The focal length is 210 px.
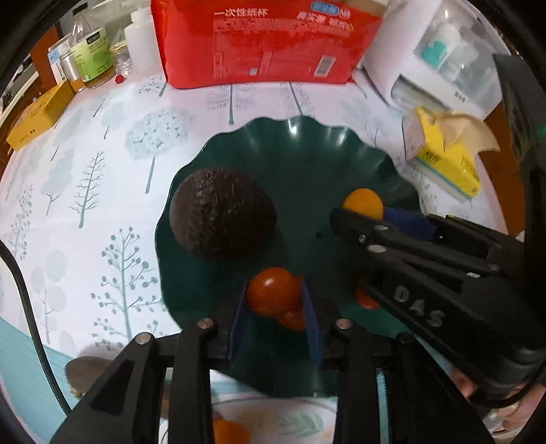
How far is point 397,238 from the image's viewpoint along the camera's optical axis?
0.082m

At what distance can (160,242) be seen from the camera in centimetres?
12.8

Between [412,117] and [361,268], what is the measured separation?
250mm

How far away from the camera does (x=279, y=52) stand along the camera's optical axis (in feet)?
0.610

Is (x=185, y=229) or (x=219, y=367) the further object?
(x=185, y=229)

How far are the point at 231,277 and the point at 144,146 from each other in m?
0.167

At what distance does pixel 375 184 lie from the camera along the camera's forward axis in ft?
0.616

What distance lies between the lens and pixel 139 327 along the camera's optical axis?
0.129 meters

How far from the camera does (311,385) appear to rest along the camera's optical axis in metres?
0.117

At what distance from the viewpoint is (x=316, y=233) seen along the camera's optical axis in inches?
6.61

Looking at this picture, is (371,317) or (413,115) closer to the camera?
(371,317)

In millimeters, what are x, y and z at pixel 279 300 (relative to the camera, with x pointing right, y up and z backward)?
(4, -36, -106)

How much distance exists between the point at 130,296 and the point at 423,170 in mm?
357

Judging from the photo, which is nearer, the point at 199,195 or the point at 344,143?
the point at 199,195

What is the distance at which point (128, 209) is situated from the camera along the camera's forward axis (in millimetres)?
158

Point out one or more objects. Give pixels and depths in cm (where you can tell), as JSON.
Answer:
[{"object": "red tomato", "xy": [271, 295], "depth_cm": 10.5}, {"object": "yellow tissue box", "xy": [446, 157]}, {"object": "red package", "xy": [270, 40]}, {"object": "tree-patterned counter", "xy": [85, 177]}, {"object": "orange", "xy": [362, 203], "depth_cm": 13.2}]

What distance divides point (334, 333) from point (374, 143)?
0.792ft

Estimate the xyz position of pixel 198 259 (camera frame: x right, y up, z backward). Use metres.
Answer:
(-0.052, -0.020, -0.143)
